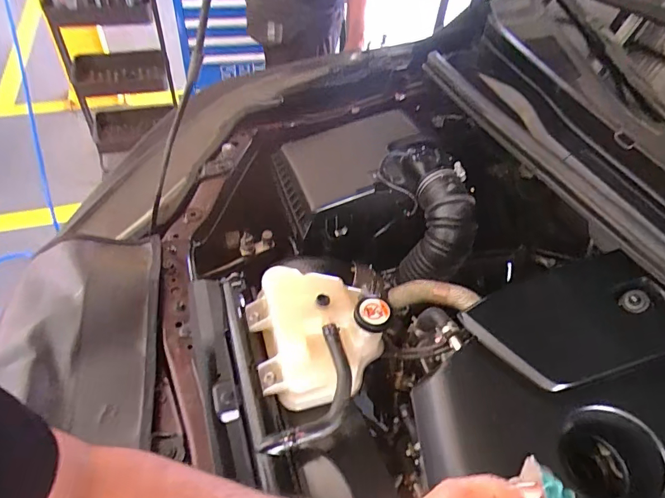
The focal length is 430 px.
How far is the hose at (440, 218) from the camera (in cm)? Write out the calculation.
Edge pixels: (451, 168), (423, 279)
Physical size ≈ 20.2 cm
Apparent size = √((451 − 423)² + (279 − 168)²) = 114 px
Depth = focal length × physical size ÷ apparent size = 430 × 20.2 ÷ 114 = 76.2 cm
